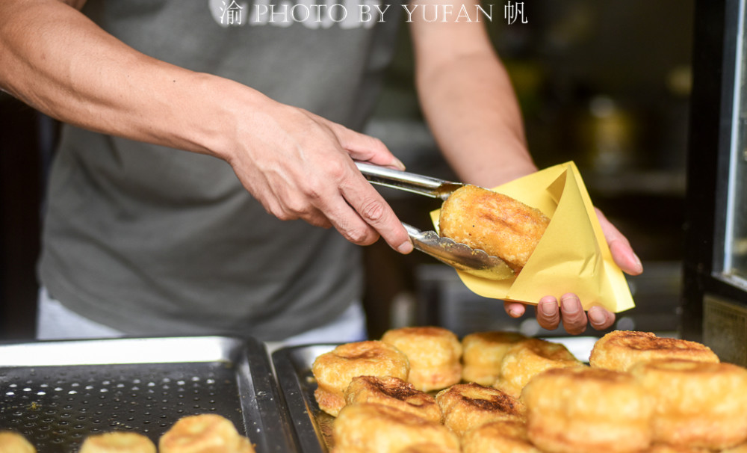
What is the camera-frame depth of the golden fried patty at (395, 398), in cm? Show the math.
Edges: (345, 391), (439, 408)
Physical size across the view ≈ 7.0 cm
Size in pixels = sqrt((439 - 345)^2 + (408 - 391)^2) = 96 px
Focal length ≈ 1340 px
Depth = focal length * physical size / size in pixels = 1340 * 7.0 / 96 = 97.7 cm
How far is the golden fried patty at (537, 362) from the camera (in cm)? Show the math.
Edges: (493, 386), (568, 349)
Physical size across the view ≈ 6.6 cm
Size in pixels = sqrt((568 - 493)^2 + (386 - 349)^2) = 84 px
Depth = focal length * physical size / size in pixels = 1340 * 6.6 / 84 = 105.3 cm
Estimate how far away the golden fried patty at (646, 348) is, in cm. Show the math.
Edges: (589, 358), (719, 358)
Physical size across the view ≈ 9.5 cm
Size in pixels = 719 - 589 = 130 px
Depth = focal length * physical size / size in pixels = 1340 * 9.5 / 130 = 97.9 cm
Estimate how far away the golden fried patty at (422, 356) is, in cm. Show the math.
Edges: (381, 339), (458, 340)
Physical size across the view ≈ 6.3 cm
Size in pixels = sqrt((458 - 381)^2 + (340 - 339)^2) = 77 px
Depth = focal length * physical size / size in pixels = 1340 * 6.3 / 77 = 109.6 cm
